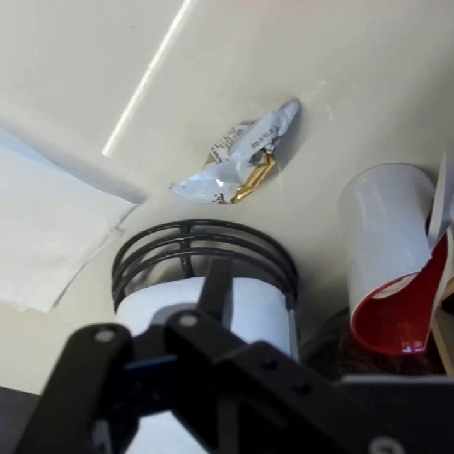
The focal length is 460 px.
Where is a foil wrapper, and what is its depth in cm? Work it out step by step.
Position in the image: (241, 159)
Edge pixels: (196, 203), (299, 104)
Size in pixels = √((299 − 196)² + (203 − 104)²) = 143 px
Real size ≈ 9.2 cm
Distance = focal length × real size / size in pixels = 460 × 9.2 / 143 = 29.6 cm
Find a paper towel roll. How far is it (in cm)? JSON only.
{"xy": [261, 317], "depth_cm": 33.1}
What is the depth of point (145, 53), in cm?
27.4
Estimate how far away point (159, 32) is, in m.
0.266
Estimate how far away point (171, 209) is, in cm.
36.1
